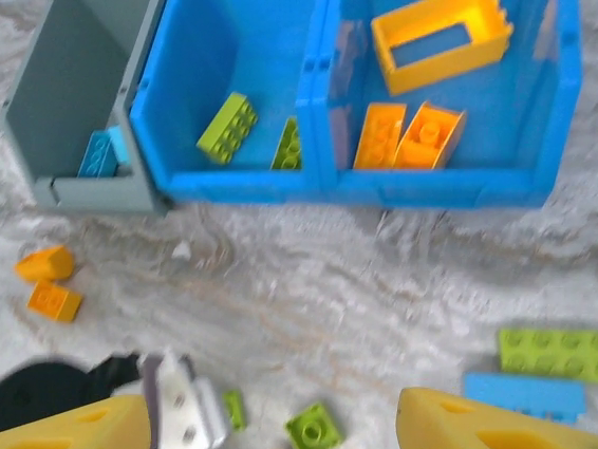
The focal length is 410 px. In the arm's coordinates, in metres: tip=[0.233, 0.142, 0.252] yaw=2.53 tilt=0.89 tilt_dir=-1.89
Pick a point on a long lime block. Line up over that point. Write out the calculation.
Long lime block: pixel (552, 354)
Where the gripper would land: (384, 419)
Error right in the image ~ 0.111 m
Error up in the image ~ 0.035 m
Image right, in the arm's axes = (cos(yaw), sin(yaw)) = (cos(2.53), sin(2.53)) = (-0.819, 0.574)
Image up, in the arm's axes = (-sin(yaw), cos(yaw)) = (-0.574, -0.819)
Move = error right * image right + error up * image up = 0.111 * (-0.819, 0.574) + 0.035 * (-0.574, -0.819) = (-0.111, 0.035) m
Goal = tip + move = (0.233, 0.142) + (-0.111, 0.035) = (0.122, 0.177) m
Distance to move = sqrt((-0.111)**2 + 0.035**2) = 0.116 m
Lined up to begin with (within 0.02 m)? 0.116 >= 0.02, so no
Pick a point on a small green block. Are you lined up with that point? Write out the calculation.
Small green block: pixel (314, 431)
Where the gripper would land: (384, 419)
Error right in the image ~ -0.048 m
Error up in the image ~ -0.007 m
Image right, in the arm's axes = (cos(yaw), sin(yaw)) = (cos(2.53), sin(2.53)) = (-0.819, 0.574)
Image up, in the arm's axes = (-sin(yaw), cos(yaw)) = (-0.574, -0.819)
Move = error right * image right + error up * image up = -0.048 * (-0.819, 0.574) + (-0.007) * (-0.574, -0.819) = (0.043, -0.022) m
Goal = tip + move = (0.233, 0.142) + (0.043, -0.022) = (0.276, 0.120) m
Distance to move = sqrt(0.043**2 + (-0.022)**2) = 0.048 m
Lined up (within 0.02 m)? 0.048 >= 0.02, so no
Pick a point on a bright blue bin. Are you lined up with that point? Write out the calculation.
Bright blue bin: pixel (351, 192)
Where the gripper would land: (384, 419)
Error right in the image ~ 0.001 m
Error up in the image ~ 0.159 m
Image right, in the arm's axes = (cos(yaw), sin(yaw)) = (cos(2.53), sin(2.53)) = (-0.819, 0.574)
Image up, in the arm's axes = (-sin(yaw), cos(yaw)) = (-0.574, -0.819)
Move = error right * image right + error up * image up = 0.001 * (-0.819, 0.574) + 0.159 * (-0.574, -0.819) = (-0.092, -0.130) m
Goal = tip + move = (0.233, 0.142) + (-0.092, -0.130) = (0.141, 0.012) m
Distance to move = sqrt((-0.092)**2 + (-0.130)**2) = 0.159 m
Lined up (within 0.02 m)? 0.159 >= 0.02, so no
